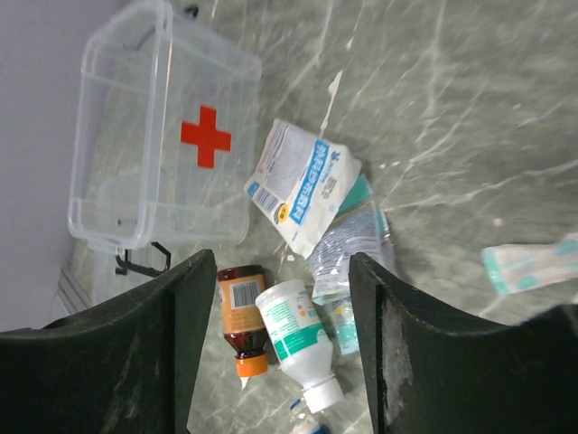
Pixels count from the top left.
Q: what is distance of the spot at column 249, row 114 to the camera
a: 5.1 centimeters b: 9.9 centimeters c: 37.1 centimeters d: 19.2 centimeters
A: c: 37.1 centimeters
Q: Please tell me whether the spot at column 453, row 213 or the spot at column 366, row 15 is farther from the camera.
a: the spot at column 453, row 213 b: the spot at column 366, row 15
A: b: the spot at column 366, row 15
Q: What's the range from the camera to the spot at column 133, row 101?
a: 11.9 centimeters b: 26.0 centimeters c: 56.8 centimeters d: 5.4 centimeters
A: c: 56.8 centimeters
